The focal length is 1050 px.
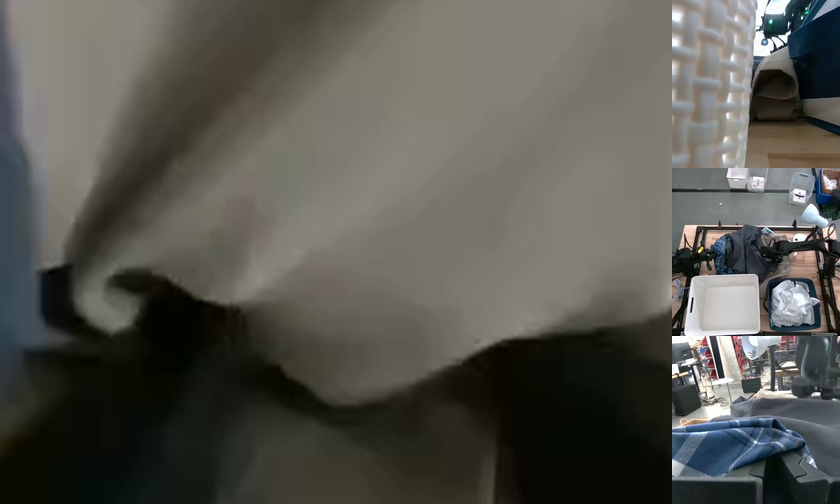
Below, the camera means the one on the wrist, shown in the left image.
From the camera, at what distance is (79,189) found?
94 mm

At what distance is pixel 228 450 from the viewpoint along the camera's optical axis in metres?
0.099

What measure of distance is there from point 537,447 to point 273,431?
2.7cm

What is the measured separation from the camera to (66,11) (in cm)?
8.9

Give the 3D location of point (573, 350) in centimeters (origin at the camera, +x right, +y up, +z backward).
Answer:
(2.0, -0.8, -9.2)

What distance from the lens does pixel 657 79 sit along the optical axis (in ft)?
0.297

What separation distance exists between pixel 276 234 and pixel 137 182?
13 mm

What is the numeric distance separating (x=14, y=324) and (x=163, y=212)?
0.017m

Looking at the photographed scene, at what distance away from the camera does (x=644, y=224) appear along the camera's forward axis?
0.093m

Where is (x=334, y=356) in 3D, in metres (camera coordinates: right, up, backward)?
(0.000, -0.010, -0.099)

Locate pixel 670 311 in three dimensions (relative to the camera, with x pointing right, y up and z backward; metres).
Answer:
(0.031, -0.005, -0.100)

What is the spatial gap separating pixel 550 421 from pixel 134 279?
39 mm

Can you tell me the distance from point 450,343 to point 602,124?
24 millimetres

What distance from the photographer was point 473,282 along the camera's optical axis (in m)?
0.097

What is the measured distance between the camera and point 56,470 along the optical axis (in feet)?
0.224

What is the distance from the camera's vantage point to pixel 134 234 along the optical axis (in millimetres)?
93

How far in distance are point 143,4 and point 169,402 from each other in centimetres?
3.5

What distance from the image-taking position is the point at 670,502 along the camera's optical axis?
0.072m
